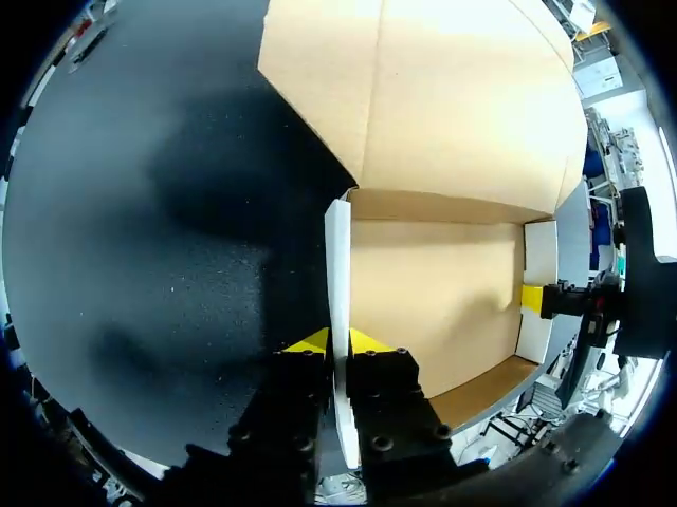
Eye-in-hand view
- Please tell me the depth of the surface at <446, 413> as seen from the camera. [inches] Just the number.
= 4.2
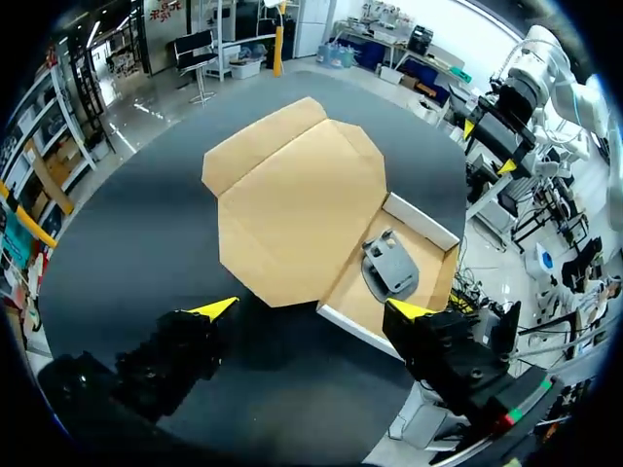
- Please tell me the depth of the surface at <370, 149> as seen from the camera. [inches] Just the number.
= 10.8
